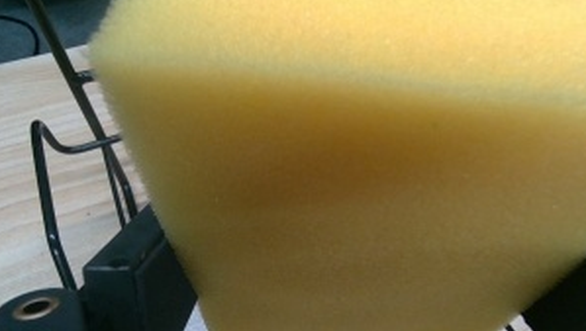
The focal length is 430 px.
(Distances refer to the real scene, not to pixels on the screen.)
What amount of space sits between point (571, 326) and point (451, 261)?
3.2cm

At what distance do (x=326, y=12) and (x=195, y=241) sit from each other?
1.50 inches

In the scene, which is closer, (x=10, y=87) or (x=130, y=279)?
(x=130, y=279)

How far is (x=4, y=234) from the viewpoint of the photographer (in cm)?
19.0

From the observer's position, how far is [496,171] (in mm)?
44

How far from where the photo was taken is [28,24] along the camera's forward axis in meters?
1.353

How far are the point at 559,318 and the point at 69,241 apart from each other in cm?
18.6

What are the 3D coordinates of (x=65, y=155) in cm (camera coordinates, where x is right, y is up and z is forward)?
(-11.4, 0.5, 21.8)

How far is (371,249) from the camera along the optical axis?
0.194ft

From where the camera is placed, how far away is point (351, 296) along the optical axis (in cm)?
7.1

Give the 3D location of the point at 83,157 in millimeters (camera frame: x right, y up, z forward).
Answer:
(-105, 4, 218)

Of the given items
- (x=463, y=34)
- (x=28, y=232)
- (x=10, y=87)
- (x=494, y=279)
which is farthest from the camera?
(x=10, y=87)

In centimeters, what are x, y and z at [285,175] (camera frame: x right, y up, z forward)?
(-0.1, -0.1, 4.8)

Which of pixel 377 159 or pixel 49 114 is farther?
pixel 49 114

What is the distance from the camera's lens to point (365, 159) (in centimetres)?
4.5

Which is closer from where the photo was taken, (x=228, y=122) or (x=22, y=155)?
(x=228, y=122)

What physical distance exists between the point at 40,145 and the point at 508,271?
0.483 feet

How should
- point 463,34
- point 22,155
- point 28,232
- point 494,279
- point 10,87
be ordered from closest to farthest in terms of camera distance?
1. point 463,34
2. point 494,279
3. point 28,232
4. point 22,155
5. point 10,87

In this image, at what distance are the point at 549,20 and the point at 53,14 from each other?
163.0 centimetres

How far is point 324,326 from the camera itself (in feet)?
0.272

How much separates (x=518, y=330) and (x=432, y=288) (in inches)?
5.14

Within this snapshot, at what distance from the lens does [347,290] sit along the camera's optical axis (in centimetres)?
7.0

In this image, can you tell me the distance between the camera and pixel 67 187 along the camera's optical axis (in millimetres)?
206
